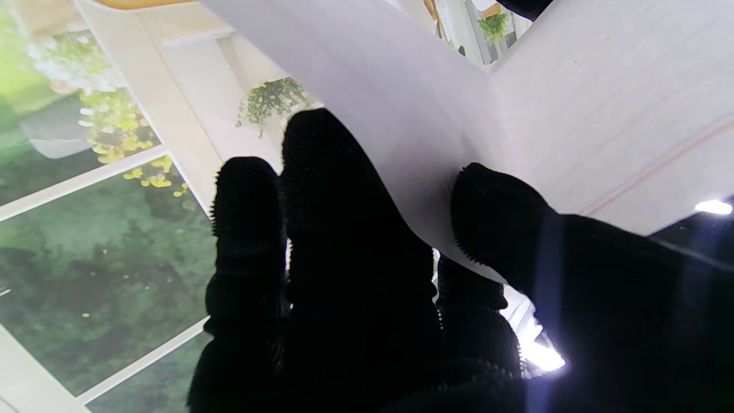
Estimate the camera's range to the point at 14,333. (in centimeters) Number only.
31.1
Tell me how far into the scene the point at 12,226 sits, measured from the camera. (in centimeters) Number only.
29.7
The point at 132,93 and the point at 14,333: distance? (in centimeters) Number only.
27.4
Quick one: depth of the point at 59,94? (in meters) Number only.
0.305
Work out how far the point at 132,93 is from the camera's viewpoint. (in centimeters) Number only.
34.0
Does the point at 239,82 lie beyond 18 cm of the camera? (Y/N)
Y.
